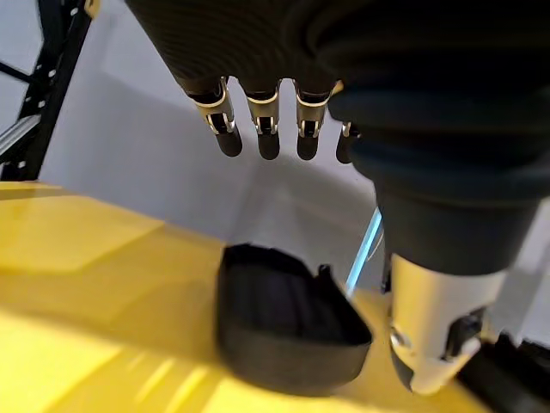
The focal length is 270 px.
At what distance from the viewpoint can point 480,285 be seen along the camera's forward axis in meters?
0.054

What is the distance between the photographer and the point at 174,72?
10.2 centimetres

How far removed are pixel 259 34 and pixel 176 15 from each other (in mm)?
23

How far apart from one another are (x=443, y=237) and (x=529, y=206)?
0.045ft

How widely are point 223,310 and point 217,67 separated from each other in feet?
0.526

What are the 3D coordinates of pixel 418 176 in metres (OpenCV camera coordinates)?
(0.024, -0.008, 0.047)

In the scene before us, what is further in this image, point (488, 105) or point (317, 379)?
point (317, 379)

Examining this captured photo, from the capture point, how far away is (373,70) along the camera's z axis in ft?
0.155

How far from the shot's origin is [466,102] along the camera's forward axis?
0.039m

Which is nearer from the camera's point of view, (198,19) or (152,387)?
(198,19)

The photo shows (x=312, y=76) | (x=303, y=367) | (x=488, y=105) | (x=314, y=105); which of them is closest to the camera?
(x=488, y=105)

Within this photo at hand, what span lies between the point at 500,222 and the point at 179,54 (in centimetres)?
9.7

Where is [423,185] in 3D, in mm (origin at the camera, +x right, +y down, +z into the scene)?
(25, -6, 47)

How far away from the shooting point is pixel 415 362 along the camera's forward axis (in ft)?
0.238

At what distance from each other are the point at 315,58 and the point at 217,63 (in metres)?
0.040

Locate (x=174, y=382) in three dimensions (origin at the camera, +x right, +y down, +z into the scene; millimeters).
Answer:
(-63, 95, 161)

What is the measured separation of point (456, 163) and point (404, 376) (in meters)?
0.072

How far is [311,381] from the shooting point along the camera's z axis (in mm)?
178

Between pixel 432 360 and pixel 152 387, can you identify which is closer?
pixel 432 360

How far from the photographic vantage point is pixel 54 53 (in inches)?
20.54

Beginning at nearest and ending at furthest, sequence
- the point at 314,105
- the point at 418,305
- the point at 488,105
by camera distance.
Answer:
the point at 488,105
the point at 418,305
the point at 314,105

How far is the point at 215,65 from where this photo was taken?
8.9 centimetres

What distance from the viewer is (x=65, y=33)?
0.520 metres
